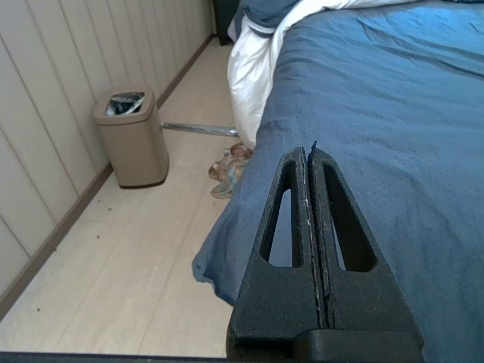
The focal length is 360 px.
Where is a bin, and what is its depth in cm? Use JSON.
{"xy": [130, 129], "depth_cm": 95.0}
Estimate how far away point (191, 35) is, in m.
1.670
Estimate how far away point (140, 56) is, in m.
1.253
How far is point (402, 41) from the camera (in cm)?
66.7
